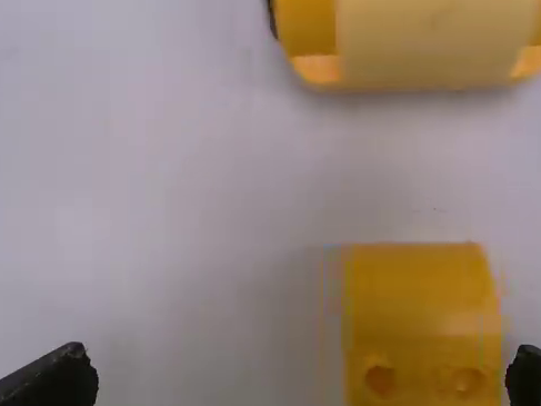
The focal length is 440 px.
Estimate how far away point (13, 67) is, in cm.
12.0
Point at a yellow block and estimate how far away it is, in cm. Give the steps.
Location: (422, 333)
Edges: (345, 362), (500, 357)
Size in the image = √((500 - 345)² + (362 - 357)²) = 155 px
Actual size ≈ 3.0 cm
Distance = focal length · actual size / size in the image = 440 · 3.0 / 155 = 8.5 cm
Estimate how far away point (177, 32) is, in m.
0.112
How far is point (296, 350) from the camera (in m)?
0.113
